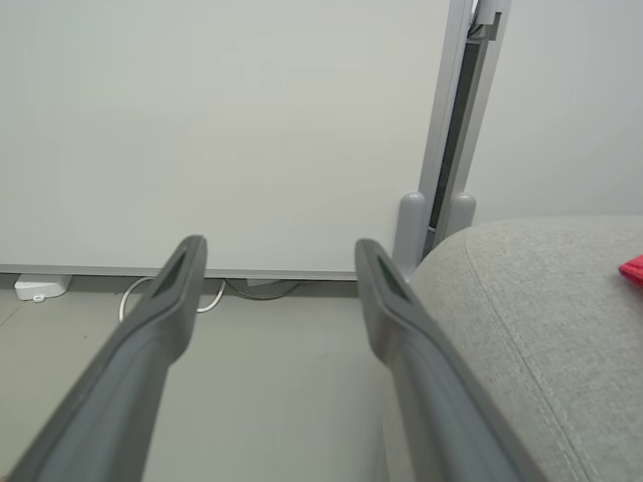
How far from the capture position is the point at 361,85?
533 millimetres

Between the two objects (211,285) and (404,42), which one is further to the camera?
(211,285)

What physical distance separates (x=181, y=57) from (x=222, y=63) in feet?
0.19

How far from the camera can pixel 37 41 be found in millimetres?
474

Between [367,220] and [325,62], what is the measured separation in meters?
0.26

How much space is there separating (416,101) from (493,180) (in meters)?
0.19

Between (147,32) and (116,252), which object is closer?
(147,32)

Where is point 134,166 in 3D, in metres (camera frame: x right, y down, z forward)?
(-0.302, -0.120, 0.581)

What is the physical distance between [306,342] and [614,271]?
1.595 ft

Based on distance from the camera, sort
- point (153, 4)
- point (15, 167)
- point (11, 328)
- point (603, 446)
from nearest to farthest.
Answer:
1. point (603, 446)
2. point (153, 4)
3. point (15, 167)
4. point (11, 328)

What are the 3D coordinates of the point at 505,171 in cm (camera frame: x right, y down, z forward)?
(28.8, -11.0, 61.5)

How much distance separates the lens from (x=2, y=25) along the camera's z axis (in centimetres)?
46.1

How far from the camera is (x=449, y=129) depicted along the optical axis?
0.58 metres

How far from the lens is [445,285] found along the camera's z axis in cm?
31.0

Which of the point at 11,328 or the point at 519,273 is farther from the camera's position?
the point at 11,328

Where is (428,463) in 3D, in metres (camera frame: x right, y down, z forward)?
(0.017, 0.036, 0.063)

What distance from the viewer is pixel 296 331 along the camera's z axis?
68.5cm

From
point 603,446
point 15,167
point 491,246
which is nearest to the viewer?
point 603,446

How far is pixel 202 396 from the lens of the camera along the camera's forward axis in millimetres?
562

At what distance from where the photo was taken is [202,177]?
1.954 ft

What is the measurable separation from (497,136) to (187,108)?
18.28 inches

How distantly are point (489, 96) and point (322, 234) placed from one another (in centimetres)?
32.7

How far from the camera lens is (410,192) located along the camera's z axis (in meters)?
0.63
